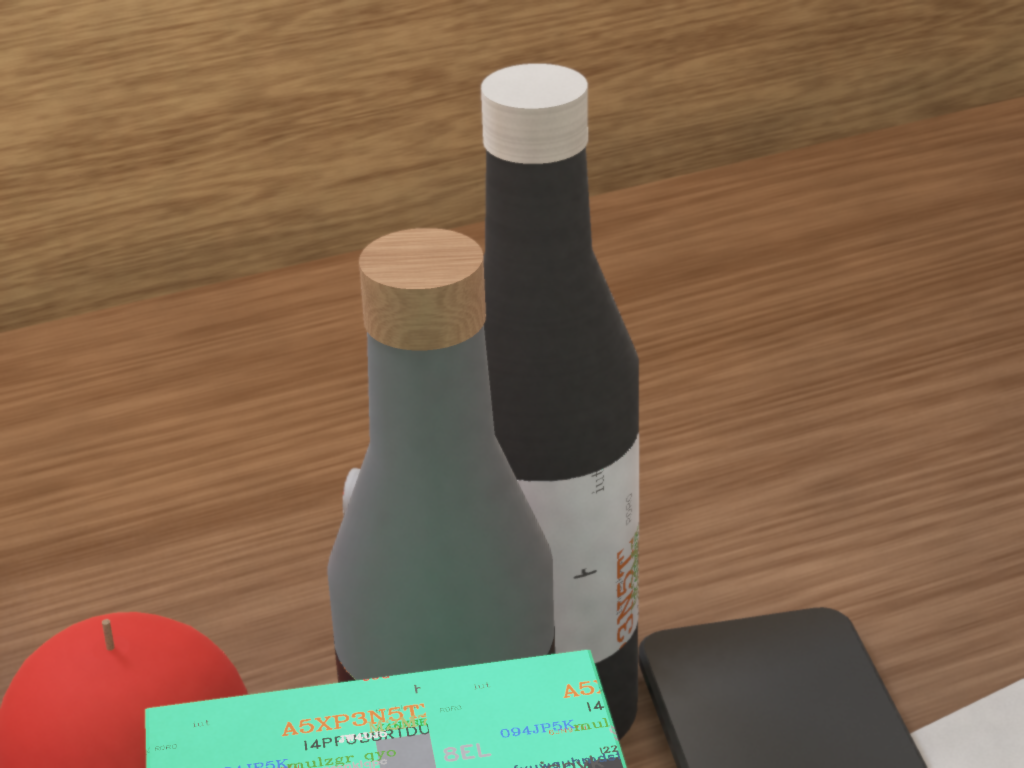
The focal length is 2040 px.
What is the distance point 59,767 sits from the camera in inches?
23.71

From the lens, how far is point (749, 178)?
1026 millimetres

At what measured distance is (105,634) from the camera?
61.6 centimetres

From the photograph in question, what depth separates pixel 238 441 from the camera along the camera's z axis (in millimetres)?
842

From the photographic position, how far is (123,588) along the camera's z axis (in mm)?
763

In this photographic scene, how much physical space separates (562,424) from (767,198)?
1.416ft

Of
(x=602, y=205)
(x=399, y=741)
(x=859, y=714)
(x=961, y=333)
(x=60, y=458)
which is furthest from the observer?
(x=602, y=205)

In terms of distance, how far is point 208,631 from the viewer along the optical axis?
740mm

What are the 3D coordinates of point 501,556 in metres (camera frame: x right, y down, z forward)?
(-0.003, 0.044, 0.520)

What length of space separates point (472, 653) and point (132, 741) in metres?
0.13

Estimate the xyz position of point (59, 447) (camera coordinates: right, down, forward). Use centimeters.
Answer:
(-18.7, 2.6, 84.3)

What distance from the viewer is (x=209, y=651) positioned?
2.079 feet

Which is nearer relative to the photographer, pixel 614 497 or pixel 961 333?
pixel 614 497

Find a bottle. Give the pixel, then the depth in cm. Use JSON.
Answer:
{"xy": [434, 483], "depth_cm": 50.9}

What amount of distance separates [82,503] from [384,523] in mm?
325

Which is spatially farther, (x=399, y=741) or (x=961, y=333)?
(x=961, y=333)

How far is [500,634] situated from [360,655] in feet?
0.12

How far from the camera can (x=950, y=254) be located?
0.95 metres
